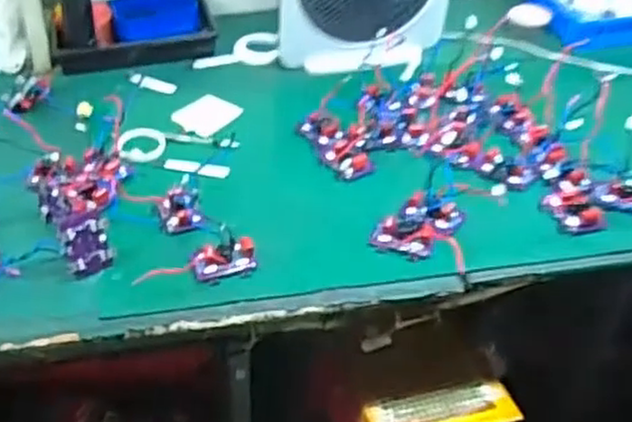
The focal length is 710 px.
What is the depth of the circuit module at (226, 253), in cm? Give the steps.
Edge pixels: (189, 261), (256, 261)
True size ≈ 10.6 cm
Apparent size = 256 - 189 = 67 px
Depth = focal length × true size / apparent size = 710 × 10.6 / 67 = 112.3 cm
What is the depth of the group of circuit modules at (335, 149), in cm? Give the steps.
Edge pixels: (315, 111), (365, 176)
True size ≈ 15.2 cm
Apparent size = √((365 - 315)² + (176 - 111)²) = 82 px
Depth = focal length × true size / apparent size = 710 × 15.2 / 82 = 131.6 cm
